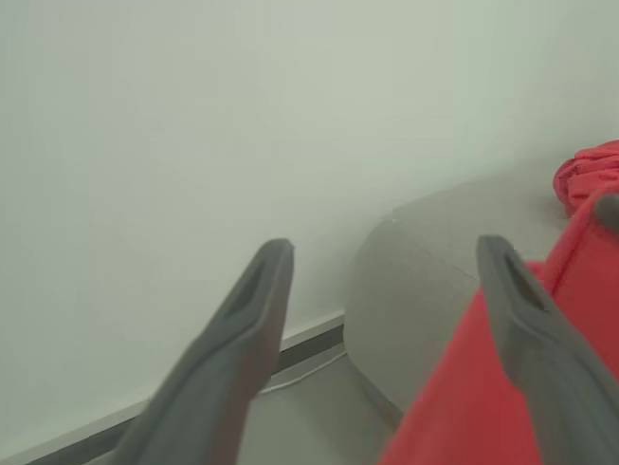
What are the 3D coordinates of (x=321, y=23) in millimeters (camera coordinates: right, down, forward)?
(14, -256, 560)

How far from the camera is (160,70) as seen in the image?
19.60 inches

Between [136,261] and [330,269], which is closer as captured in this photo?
[136,261]

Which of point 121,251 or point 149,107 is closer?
point 149,107

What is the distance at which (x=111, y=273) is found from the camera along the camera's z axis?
0.587m

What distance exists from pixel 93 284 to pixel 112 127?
18.6 centimetres

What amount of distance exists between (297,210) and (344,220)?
0.098m

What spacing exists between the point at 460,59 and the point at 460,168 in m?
0.218

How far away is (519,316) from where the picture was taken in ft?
0.253

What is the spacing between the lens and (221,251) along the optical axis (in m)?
0.652

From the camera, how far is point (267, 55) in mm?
548

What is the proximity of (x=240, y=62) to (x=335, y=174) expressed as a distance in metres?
0.221

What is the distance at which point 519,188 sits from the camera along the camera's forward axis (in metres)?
0.602

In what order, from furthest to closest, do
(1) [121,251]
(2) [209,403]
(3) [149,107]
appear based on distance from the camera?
(1) [121,251] > (3) [149,107] > (2) [209,403]

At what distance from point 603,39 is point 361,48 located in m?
0.661

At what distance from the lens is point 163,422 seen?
67mm

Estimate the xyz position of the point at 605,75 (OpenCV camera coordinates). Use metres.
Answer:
(0.694, -0.367, 0.979)

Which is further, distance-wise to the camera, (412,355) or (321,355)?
(321,355)

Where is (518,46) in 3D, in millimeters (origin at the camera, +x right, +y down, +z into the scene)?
(371, -332, 764)

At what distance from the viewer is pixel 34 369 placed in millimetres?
597

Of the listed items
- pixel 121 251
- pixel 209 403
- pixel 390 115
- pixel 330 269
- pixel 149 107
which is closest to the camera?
pixel 209 403

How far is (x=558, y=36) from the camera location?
812 mm

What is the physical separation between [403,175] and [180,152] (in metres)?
0.372
